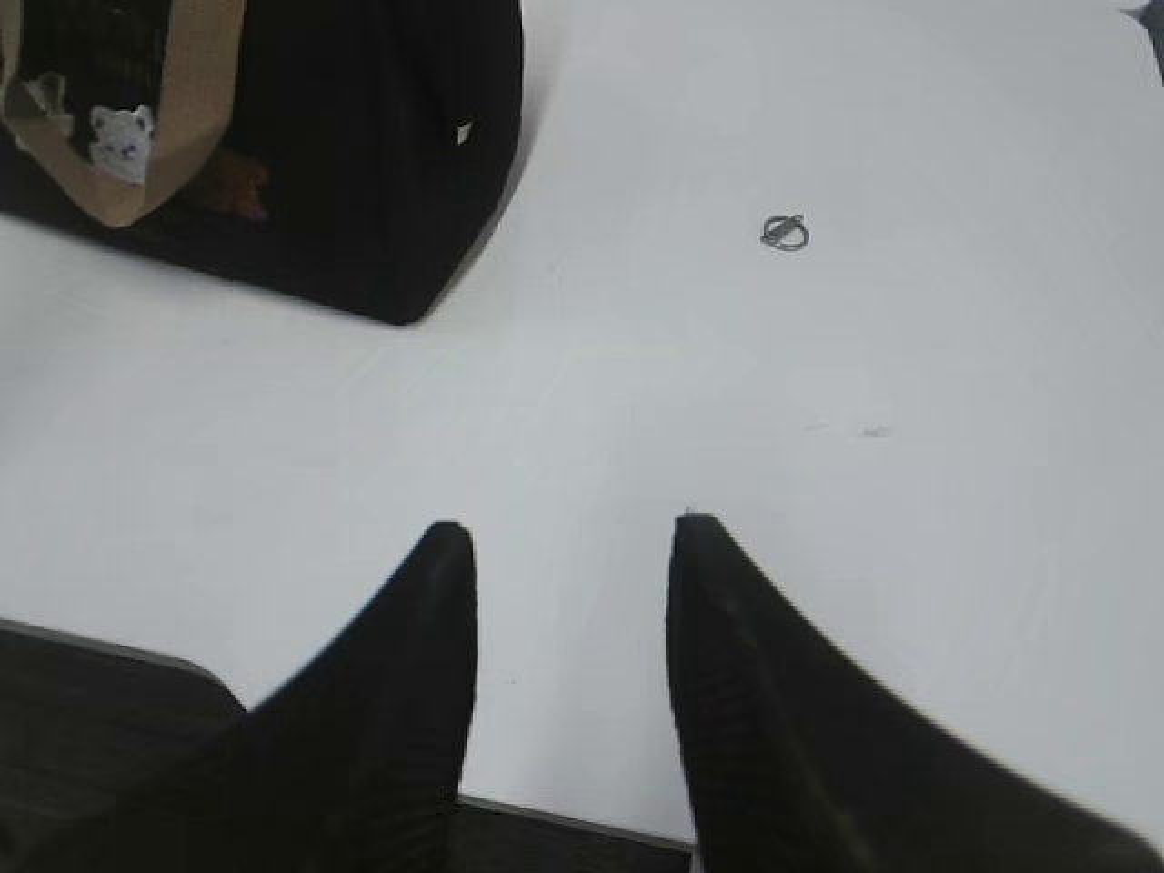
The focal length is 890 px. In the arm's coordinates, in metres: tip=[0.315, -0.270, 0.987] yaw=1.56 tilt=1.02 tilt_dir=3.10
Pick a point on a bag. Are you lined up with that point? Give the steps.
Bag: at (350, 186)
Going straight down, the gripper lands at: (542, 839)
Offset right in the image ≈ -0.082 m
Offset up in the image ≈ 0.232 m
Image right, in the arm's axes = (cos(yaw), sin(yaw)) = (cos(1.56), sin(1.56)) = (0.011, 1.000)
Image up, in the arm's axes = (-sin(yaw), cos(yaw)) = (-1.000, 0.011)
Move = offset right × image right + offset up × image up = -0.082 × (0.011, 1.000) + 0.232 × (-1.000, 0.011) = (-0.233, -0.079) m
New position = tip + move = (0.315, -0.270) + (-0.233, -0.079) = (0.082, -0.349) m
Distance to move = √((-0.233)² + (-0.079)²) = 0.246 m
Lined up (within 0.02 m)? 0.246 ≥ 0.02, so no
